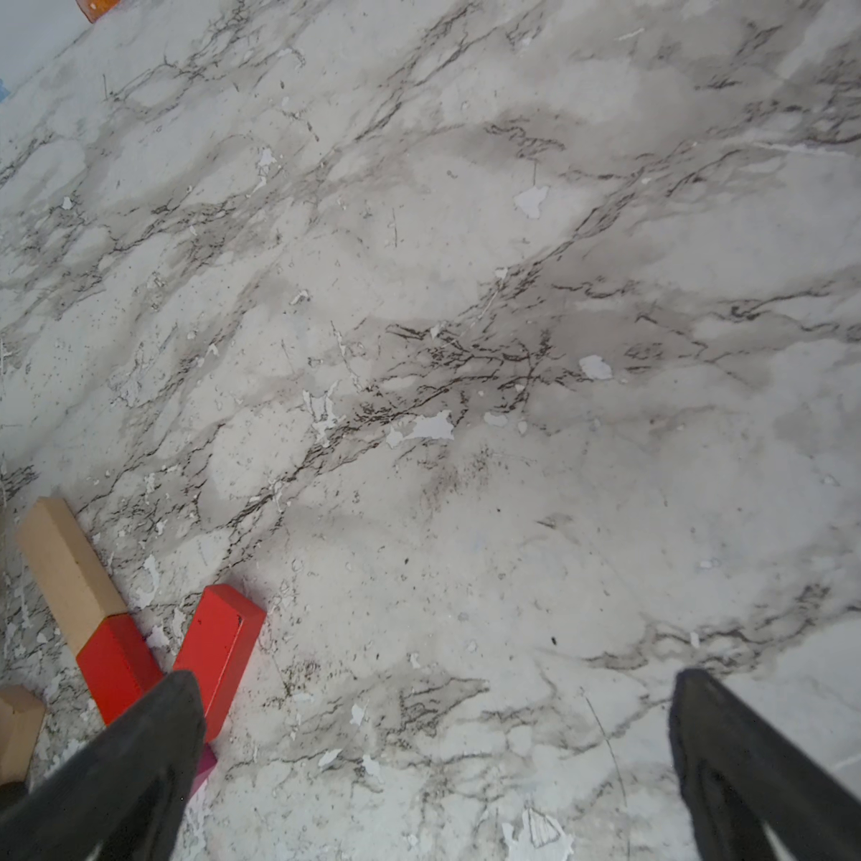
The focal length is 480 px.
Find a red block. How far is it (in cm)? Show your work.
Position in the image: (216, 650)
Opposite edges: (181, 648), (243, 673)
Size in pixels = √((243 - 181)² + (673 - 648)²) = 67 px
Actual size ≈ 3.2 cm
Distance from the camera = focal length · actual size / size in pixels = 480 · 3.2 / 67 = 22.9 cm
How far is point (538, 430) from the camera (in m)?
0.203
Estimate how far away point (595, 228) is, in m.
0.209
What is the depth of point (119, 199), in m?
0.330
